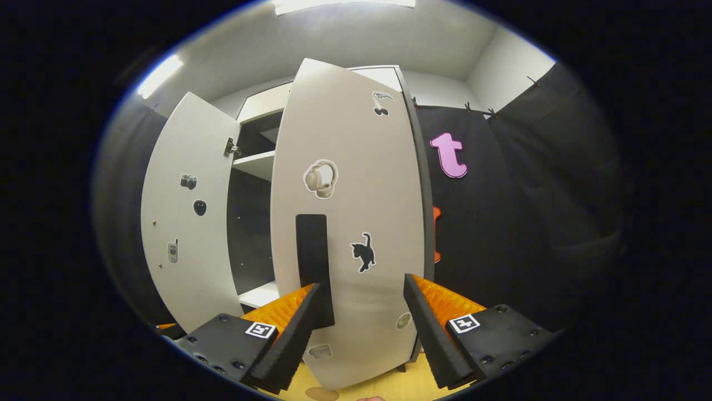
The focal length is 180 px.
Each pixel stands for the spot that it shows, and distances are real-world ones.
Give me the direct distance from the spot at pixel column 255, row 249 to the spot at pixel column 248, row 147.
Answer: about 39.9 cm
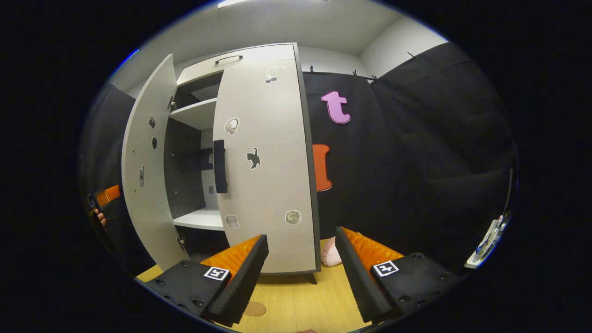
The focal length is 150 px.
Give me the direct distance from the spot at pixel column 277, row 217 to the shelves at column 199, row 113.
Answer: about 51.4 cm
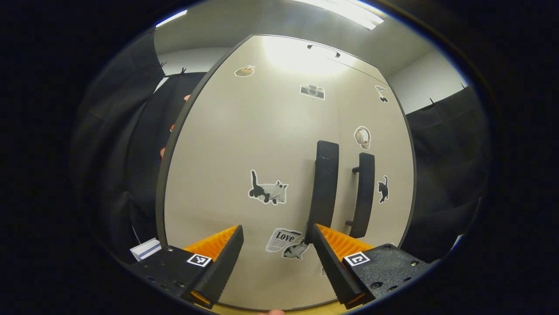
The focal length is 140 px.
Give me the direct distance from the beige cabinet at column 262, row 144 to the spot at pixel column 383, row 127.
Answer: about 24.7 cm
